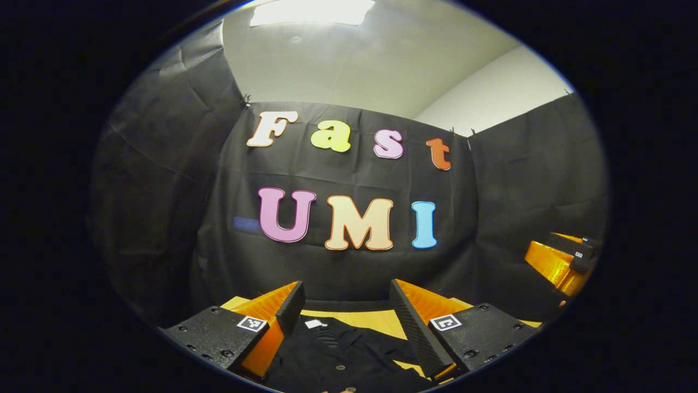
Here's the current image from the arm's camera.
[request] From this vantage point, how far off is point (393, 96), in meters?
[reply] 1.827 meters.
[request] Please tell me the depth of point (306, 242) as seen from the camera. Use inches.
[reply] 30.5 inches.
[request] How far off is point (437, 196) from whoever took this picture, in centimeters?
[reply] 89.1 centimeters.
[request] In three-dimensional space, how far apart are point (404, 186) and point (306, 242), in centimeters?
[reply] 59.7 centimeters.
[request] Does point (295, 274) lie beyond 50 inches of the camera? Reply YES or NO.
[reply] NO.
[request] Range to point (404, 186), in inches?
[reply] 35.1 inches.
